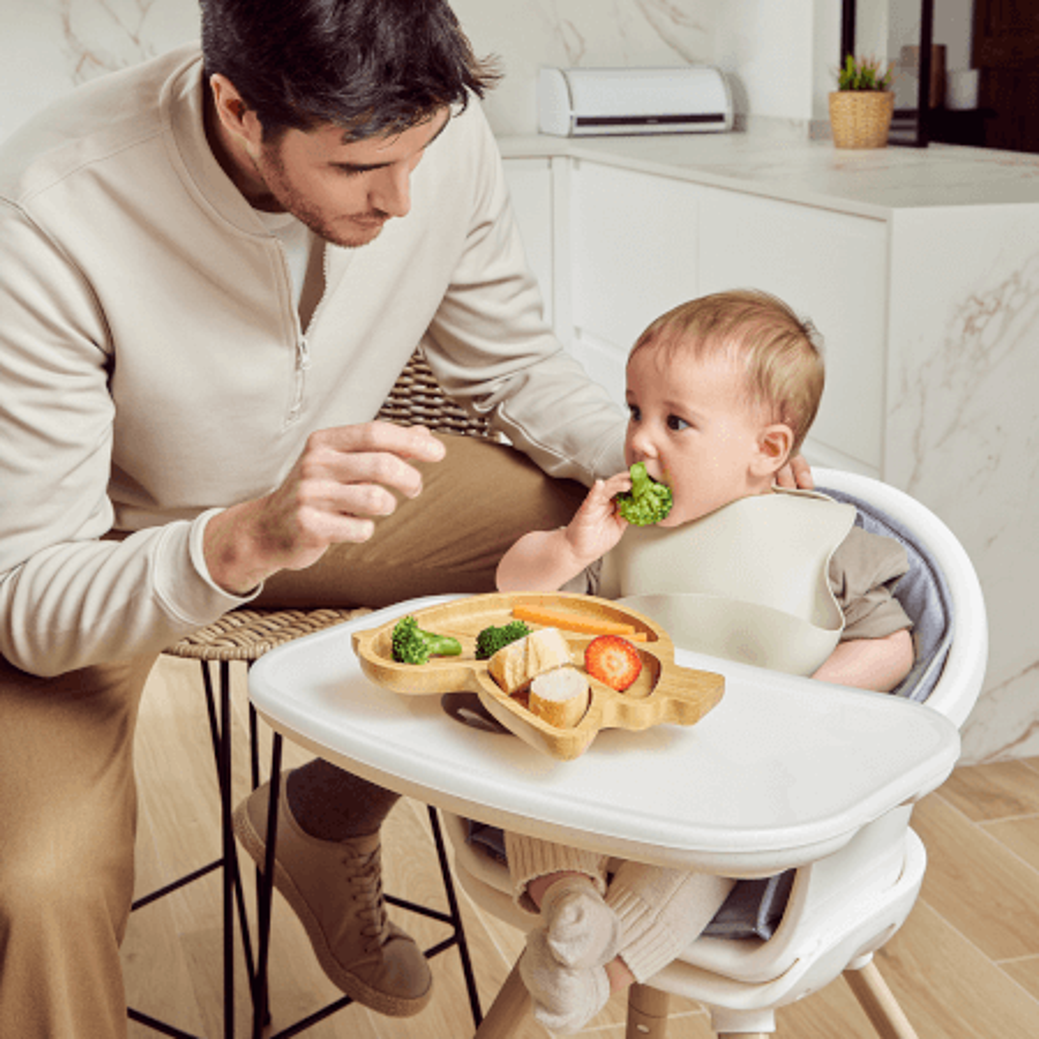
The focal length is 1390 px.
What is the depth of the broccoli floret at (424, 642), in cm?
99.5
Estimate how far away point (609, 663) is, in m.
0.971
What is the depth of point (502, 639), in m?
1.000
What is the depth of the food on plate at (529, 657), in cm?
96.1
